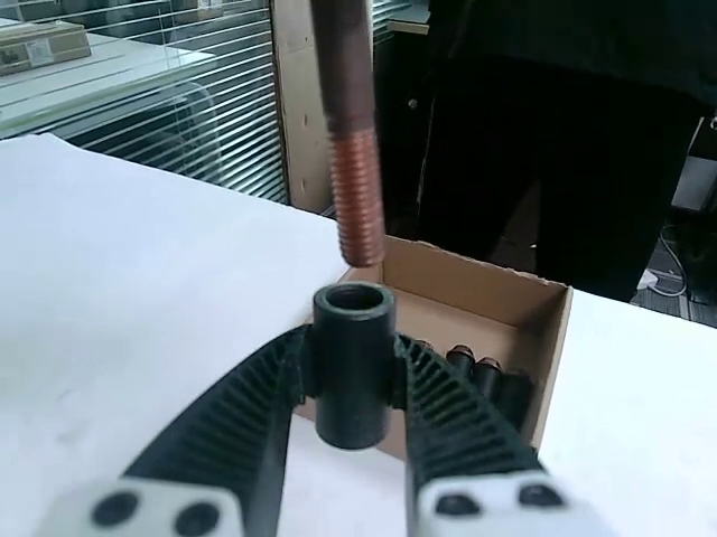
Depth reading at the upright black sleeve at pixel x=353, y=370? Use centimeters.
12.6 cm

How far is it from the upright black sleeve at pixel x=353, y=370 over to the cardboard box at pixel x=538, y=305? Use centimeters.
29.3 cm

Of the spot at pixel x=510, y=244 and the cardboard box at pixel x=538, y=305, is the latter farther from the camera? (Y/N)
N

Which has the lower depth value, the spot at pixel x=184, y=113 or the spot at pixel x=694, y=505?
The spot at pixel x=694, y=505

